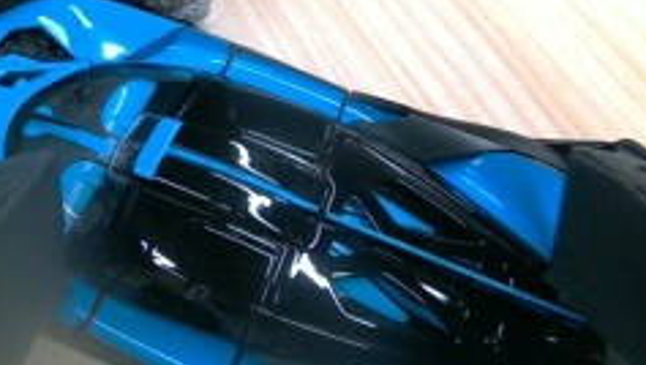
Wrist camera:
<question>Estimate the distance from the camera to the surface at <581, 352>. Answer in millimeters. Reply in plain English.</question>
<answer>Measured from the camera, the surface at <581, 352> is 89 mm away.</answer>
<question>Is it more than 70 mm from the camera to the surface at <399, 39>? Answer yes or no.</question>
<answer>yes</answer>
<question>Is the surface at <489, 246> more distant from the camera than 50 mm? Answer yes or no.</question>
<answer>yes</answer>
